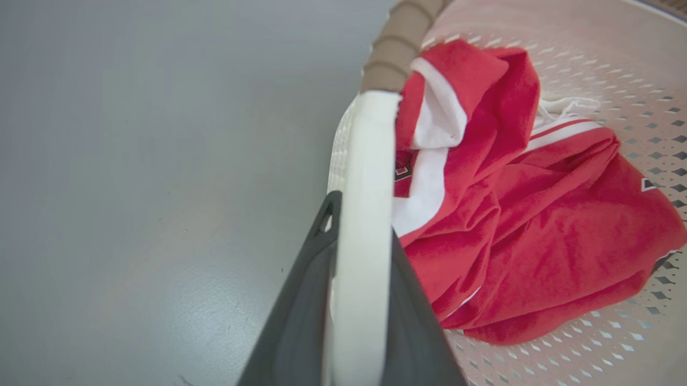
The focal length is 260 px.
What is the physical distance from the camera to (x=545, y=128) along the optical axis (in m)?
0.192

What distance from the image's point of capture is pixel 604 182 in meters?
0.193

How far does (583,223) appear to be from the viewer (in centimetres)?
18.1

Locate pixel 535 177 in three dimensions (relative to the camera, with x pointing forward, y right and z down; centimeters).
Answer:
(18.4, 13.8, -0.5)

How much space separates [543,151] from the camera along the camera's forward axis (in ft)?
0.619

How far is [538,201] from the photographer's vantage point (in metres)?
0.176

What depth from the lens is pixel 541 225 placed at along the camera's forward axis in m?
0.183

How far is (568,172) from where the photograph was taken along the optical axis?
18.8 centimetres

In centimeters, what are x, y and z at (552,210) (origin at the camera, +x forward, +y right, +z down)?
(18.3, 15.0, 1.9)

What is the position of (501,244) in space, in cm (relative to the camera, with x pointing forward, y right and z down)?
(17.7, 10.8, 4.1)

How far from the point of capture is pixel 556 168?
192mm

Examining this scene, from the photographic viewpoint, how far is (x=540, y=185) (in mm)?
185
